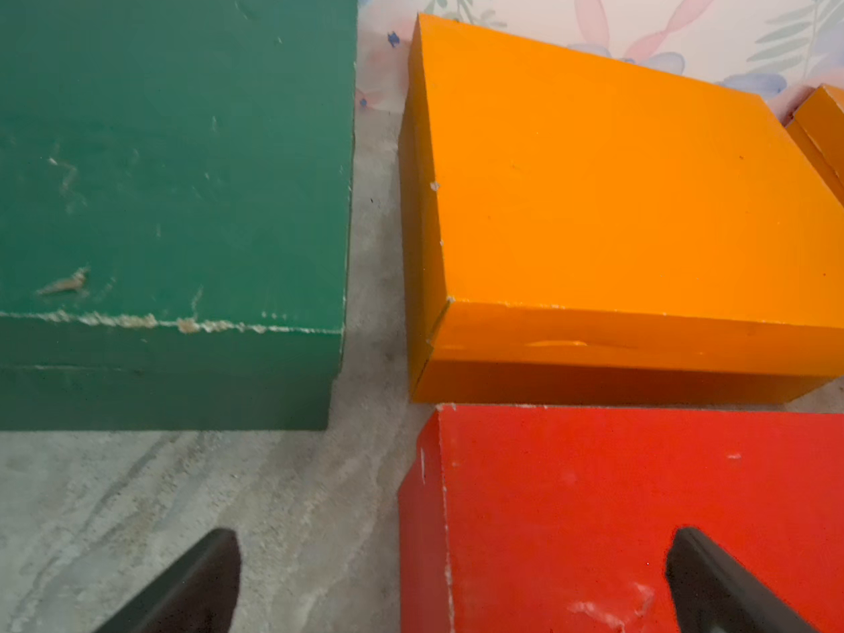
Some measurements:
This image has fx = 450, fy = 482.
Operator: From the wrist camera's view, which side of the orange shoebox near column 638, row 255 faces away from the gripper: left or right?
Robot: Right.
Operator: Stitching this image onto the right end of a panorama, would the orange shoebox sit nearer the stitch line than the far edge?
Robot: No.
